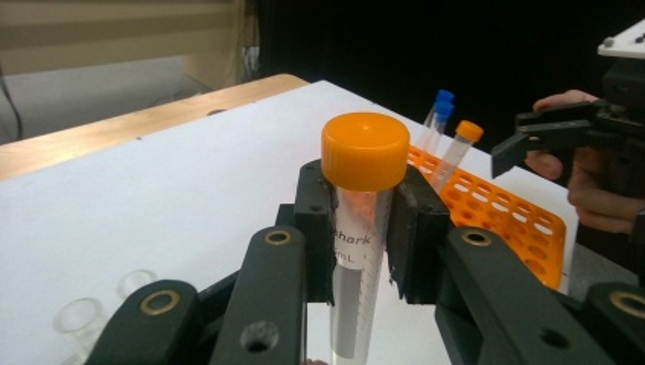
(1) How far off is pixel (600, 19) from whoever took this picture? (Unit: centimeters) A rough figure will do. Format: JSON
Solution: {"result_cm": 81}
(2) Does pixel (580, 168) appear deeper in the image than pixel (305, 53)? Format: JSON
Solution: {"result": false}
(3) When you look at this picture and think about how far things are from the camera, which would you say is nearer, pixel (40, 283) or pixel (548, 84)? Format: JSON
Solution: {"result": "pixel (40, 283)"}
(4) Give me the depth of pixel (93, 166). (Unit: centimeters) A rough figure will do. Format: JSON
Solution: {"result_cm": 37}
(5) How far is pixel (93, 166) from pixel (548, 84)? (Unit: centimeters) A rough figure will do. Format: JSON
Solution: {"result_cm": 108}
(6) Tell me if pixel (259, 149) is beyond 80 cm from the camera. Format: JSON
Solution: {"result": false}
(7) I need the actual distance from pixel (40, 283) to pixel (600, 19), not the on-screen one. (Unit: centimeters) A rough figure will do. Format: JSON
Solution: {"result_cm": 116}
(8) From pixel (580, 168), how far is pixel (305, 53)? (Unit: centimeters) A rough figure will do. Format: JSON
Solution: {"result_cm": 136}
